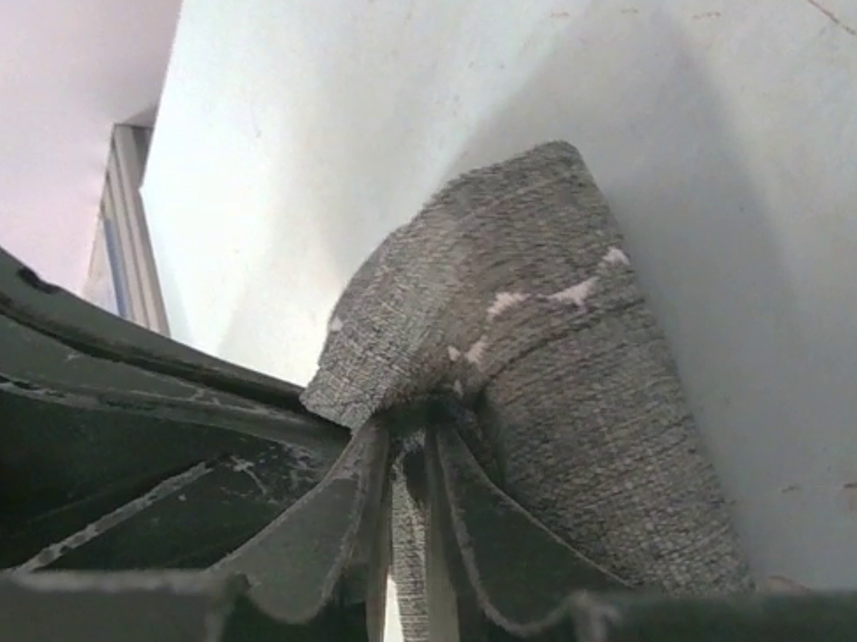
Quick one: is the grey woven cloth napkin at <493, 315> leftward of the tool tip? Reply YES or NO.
NO.
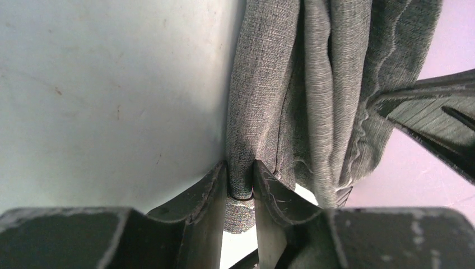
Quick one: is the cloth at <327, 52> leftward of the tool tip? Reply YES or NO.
NO.
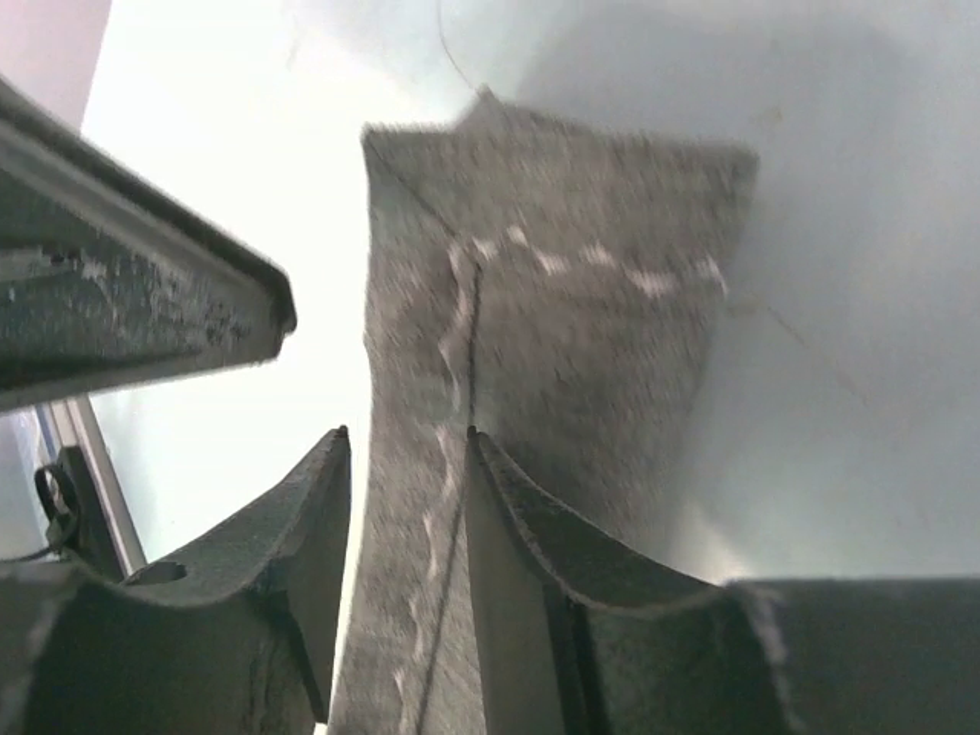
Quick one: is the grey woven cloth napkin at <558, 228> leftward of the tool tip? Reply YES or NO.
NO.
